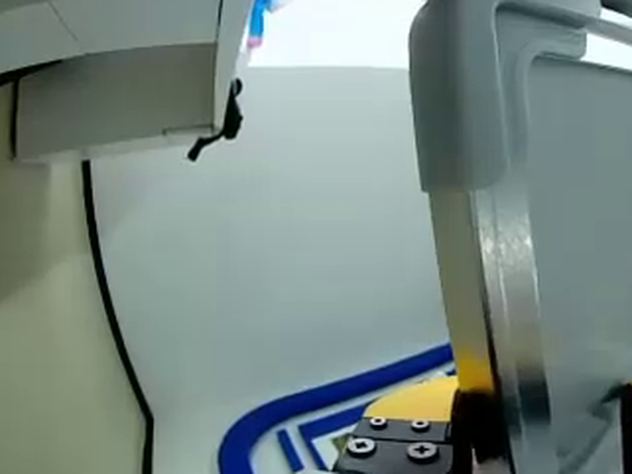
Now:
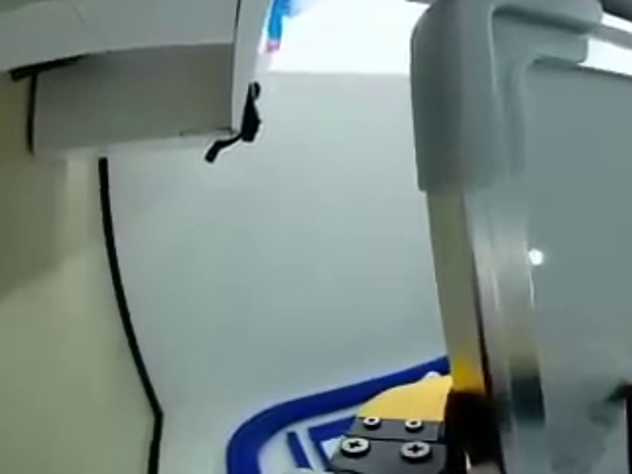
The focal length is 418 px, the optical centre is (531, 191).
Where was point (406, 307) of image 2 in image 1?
[392, 301]
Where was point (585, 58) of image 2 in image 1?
[584, 52]
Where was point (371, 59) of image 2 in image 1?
[352, 53]
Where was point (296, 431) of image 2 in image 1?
[286, 429]
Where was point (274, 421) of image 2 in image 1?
[264, 420]
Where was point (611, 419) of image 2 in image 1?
[607, 415]
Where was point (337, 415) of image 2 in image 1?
[326, 412]
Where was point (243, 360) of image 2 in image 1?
[231, 360]
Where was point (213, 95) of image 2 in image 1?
[196, 93]
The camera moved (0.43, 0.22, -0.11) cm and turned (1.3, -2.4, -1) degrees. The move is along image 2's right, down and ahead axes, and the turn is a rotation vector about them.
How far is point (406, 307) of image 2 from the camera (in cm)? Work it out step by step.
Same point in image 1: (392, 301)
Lens distortion: too large to triangulate
Depth by eye ≈ 172.0 cm
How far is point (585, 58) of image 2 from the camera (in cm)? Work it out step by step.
Same point in image 1: (584, 52)
Lens distortion: too large to triangulate
Depth by eye ≈ 11.6 cm
